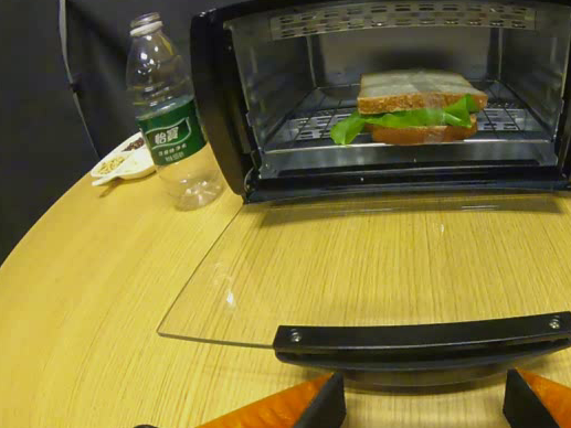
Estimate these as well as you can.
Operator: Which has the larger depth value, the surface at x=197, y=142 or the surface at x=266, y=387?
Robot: The surface at x=197, y=142.
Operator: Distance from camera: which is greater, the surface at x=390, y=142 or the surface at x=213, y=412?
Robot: The surface at x=390, y=142.
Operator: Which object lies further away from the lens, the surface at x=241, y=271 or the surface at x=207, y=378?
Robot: The surface at x=241, y=271.
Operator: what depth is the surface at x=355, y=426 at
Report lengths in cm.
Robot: Around 13.5cm.
